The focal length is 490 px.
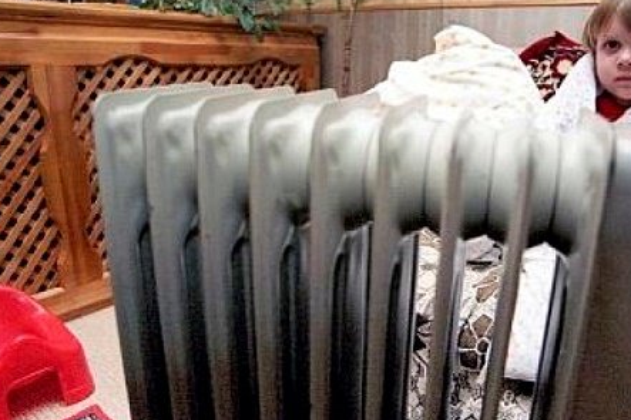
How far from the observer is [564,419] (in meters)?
0.36

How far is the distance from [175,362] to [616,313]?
435 millimetres

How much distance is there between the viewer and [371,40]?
165cm

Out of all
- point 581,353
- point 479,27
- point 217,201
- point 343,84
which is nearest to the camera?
point 581,353

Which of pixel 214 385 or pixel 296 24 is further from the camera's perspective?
pixel 296 24

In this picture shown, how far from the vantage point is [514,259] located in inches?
13.6

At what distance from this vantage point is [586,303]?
1.09 ft

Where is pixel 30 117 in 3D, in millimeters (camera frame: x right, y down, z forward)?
(-679, -223, 1249)

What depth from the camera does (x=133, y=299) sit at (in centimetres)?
56

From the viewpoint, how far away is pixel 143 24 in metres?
1.36

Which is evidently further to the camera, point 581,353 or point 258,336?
point 258,336

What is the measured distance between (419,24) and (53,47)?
1020 mm

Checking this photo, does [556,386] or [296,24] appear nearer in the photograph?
[556,386]

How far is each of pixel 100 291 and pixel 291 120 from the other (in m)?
1.20

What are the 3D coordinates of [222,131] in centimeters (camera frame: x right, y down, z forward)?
(-8, -7, 46)

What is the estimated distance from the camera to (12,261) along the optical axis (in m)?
1.29

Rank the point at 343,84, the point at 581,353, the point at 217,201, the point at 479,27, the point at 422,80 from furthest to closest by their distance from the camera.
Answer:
the point at 343,84
the point at 479,27
the point at 422,80
the point at 217,201
the point at 581,353

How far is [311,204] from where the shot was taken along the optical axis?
1.40 feet

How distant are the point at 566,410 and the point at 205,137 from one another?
1.24ft

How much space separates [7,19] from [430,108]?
939mm

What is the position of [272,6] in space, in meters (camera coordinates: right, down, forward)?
(-0.13, -0.65, 1.58)

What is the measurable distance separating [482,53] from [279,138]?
70cm

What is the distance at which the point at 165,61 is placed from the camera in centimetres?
143
